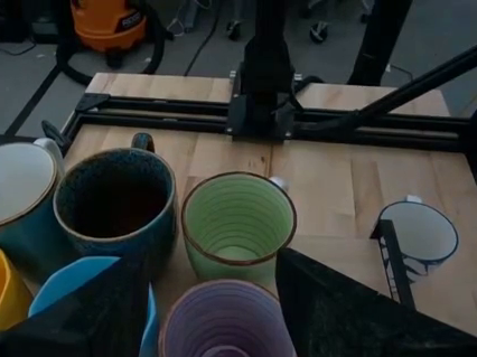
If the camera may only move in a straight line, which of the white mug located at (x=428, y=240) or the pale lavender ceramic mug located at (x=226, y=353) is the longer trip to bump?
The white mug.
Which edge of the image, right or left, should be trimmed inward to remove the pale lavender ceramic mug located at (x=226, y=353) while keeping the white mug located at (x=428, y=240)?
Left.
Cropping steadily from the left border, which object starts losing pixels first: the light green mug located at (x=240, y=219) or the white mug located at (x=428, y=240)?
The light green mug.
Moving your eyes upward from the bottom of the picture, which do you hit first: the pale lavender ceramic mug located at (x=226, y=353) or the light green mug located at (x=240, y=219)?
The pale lavender ceramic mug.
